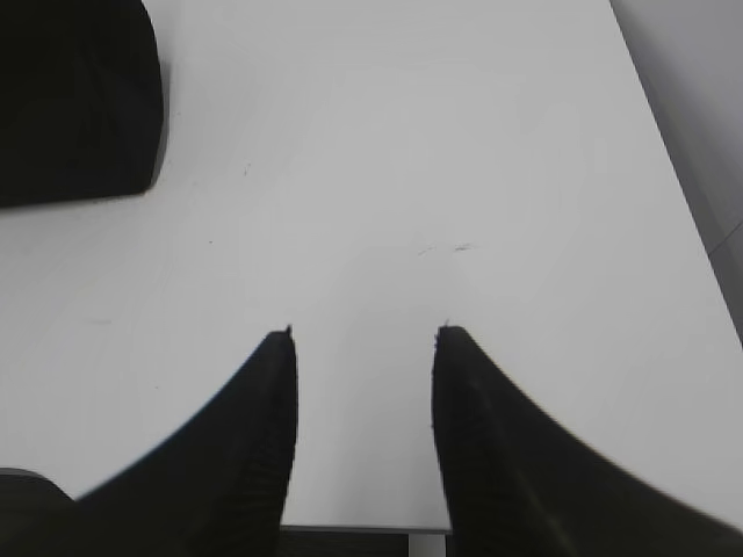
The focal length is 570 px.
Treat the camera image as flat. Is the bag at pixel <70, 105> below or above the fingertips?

Above.

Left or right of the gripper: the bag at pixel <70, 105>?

Left.

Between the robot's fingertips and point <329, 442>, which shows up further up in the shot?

The robot's fingertips.

